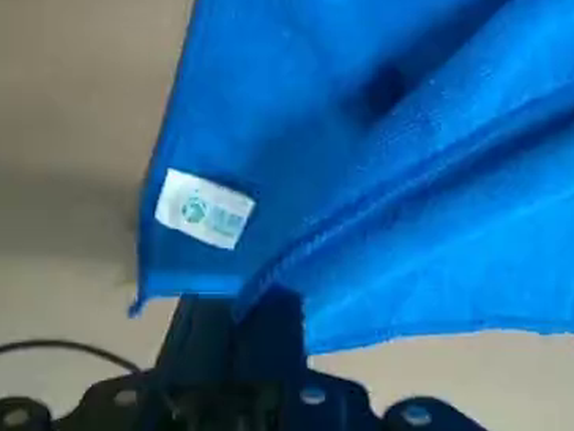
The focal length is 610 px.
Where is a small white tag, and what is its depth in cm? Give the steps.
Location: (207, 209)
Endpoints: (160, 193), (245, 227)
Span in pixels = √((245 − 160)² + (227 − 193)²) = 92 px
True span ≈ 3.6 cm
Distance from the camera = focal length × true span ÷ span in pixels = 610 × 3.6 ÷ 92 = 23.9 cm
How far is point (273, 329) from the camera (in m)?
0.128
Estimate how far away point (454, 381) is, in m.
0.327
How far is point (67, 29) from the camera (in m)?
0.193
